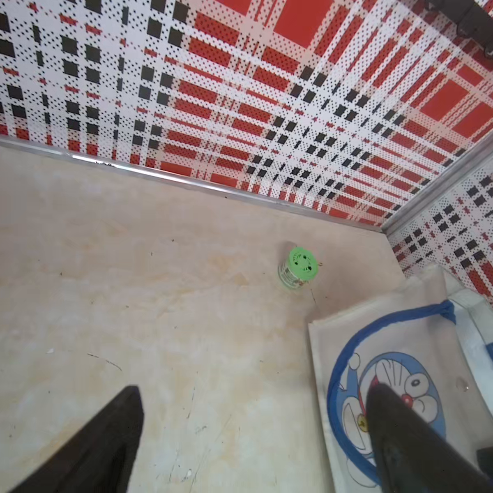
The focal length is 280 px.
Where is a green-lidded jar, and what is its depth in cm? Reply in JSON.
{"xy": [298, 269], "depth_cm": 54.7}
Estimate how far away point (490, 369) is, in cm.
26.5
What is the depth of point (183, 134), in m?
0.571
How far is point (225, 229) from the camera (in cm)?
59.2
